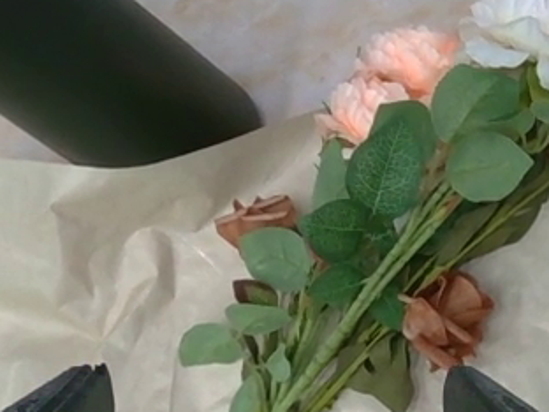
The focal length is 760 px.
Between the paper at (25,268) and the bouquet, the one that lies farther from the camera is the paper.
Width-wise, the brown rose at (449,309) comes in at 0.039 meters.
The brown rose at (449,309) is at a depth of 0.355 meters.
